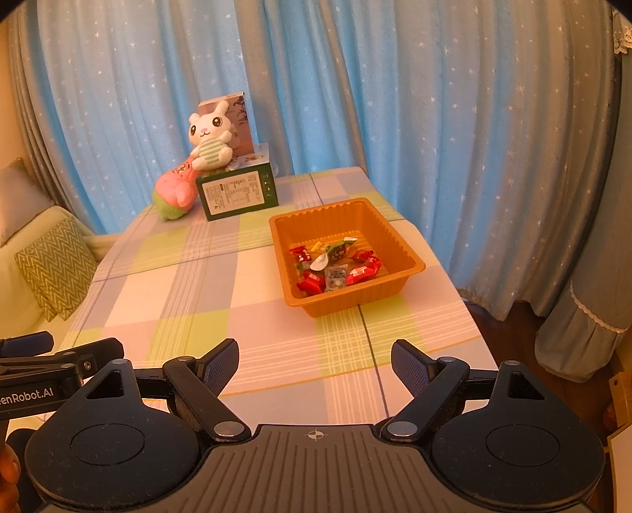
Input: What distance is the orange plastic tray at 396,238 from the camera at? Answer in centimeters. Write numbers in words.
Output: fifty centimetres
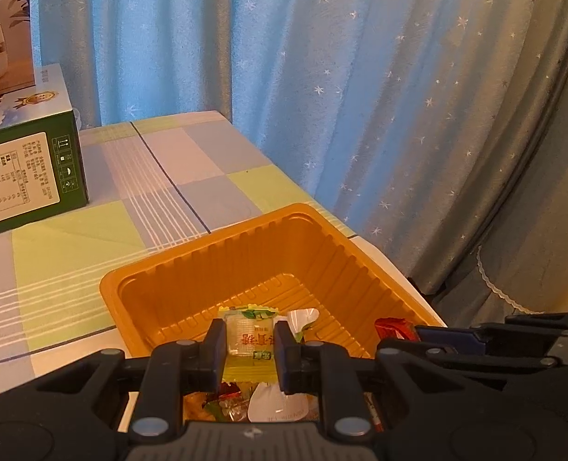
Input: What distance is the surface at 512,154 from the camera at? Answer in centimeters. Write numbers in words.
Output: ninety-six centimetres
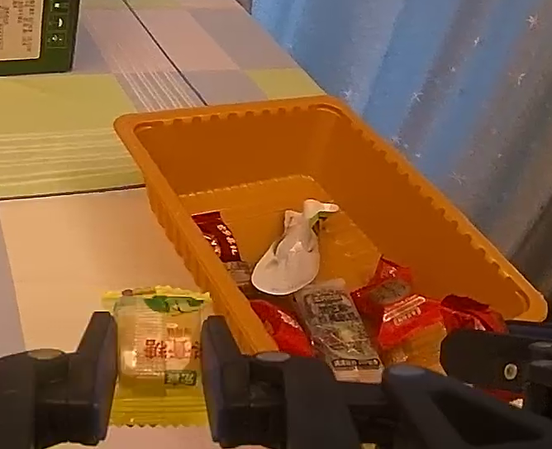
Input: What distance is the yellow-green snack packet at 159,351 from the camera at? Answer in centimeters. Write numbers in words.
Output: fourteen centimetres
